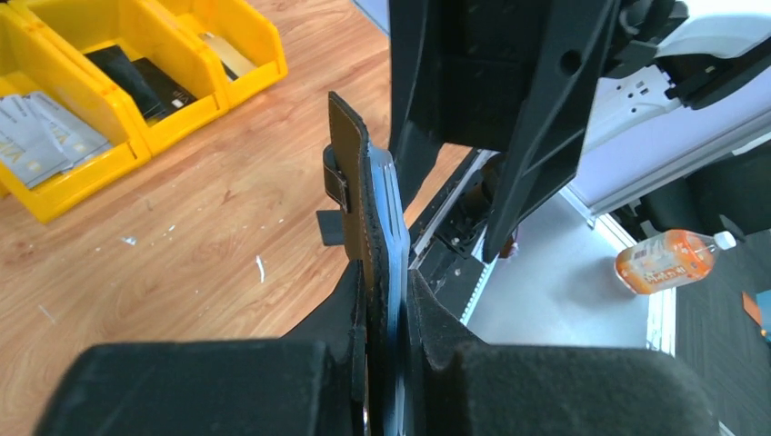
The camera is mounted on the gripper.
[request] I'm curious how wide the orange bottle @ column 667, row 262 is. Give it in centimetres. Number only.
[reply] 10.9
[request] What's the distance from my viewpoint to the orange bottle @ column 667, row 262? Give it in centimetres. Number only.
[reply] 75.5
